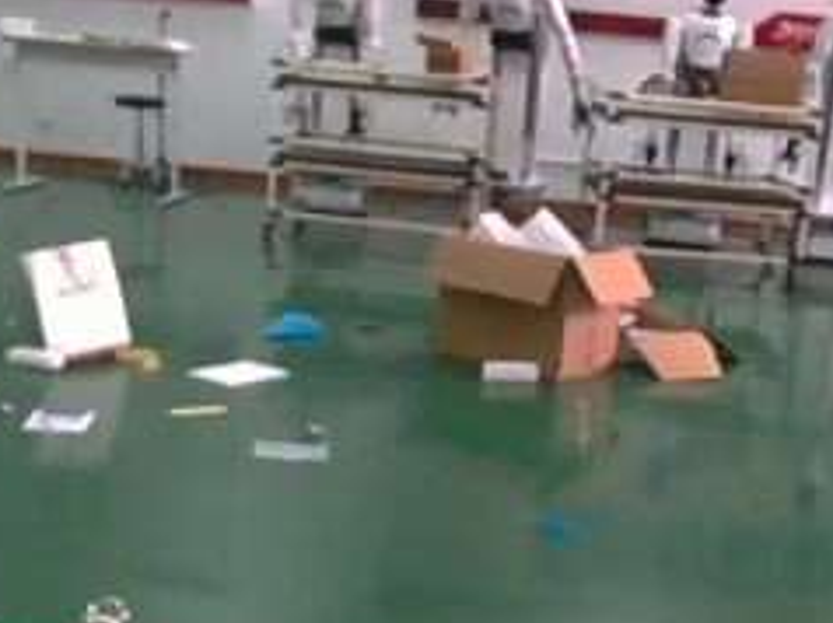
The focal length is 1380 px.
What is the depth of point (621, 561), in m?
2.984
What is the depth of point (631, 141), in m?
5.994
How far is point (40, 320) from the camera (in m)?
4.395
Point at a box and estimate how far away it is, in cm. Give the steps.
Location: (512, 302)
Endpoints: (438, 300), (619, 319)
Apparent span = sqrt((619 - 438)**2 + (319 - 300)**2) = 182 px
True span ~ 58.5 cm
Depth = focal length * true span / apparent span = 1380 * 58.5 / 182 = 443.6 cm
